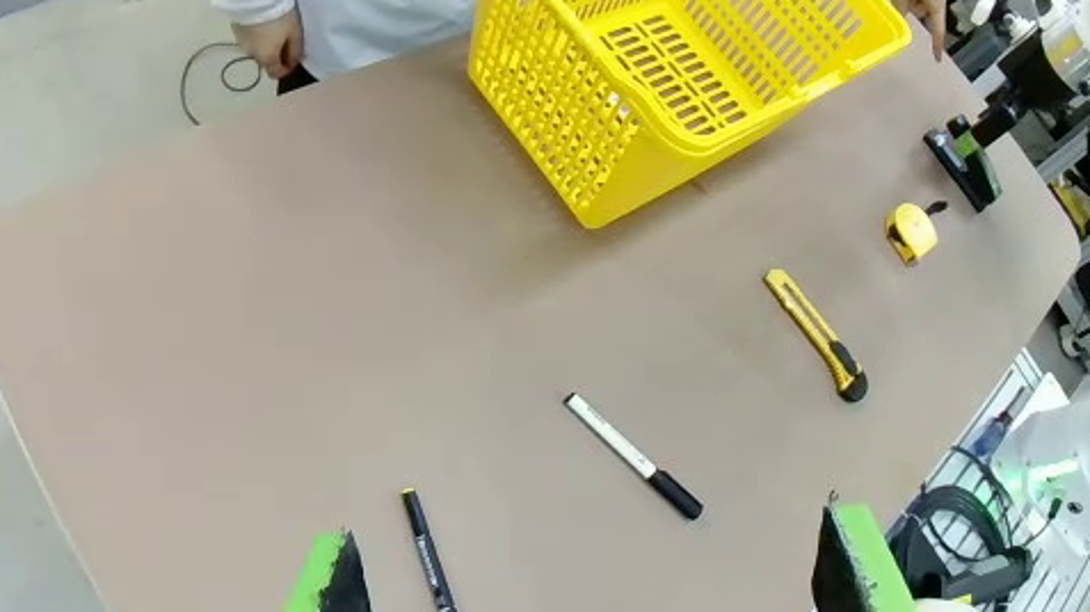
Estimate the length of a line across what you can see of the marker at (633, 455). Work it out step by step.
Real size ≈ 13.7 cm
Endpoints: (568, 395), (697, 514)
Size in pixels = √((697 − 568)² + (514 − 395)²) = 176 px
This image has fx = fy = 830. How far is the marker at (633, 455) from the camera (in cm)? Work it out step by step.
Depth = focal length × real size / size in pixels = 830 × 13.7 / 176 = 64.6 cm
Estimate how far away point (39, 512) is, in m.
1.205
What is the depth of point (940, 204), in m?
0.882
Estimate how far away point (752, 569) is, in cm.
61.2
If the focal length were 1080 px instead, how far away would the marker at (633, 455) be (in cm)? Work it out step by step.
Depth = focal length × real size / size in pixels = 1080 × 13.7 / 176 = 84.1 cm
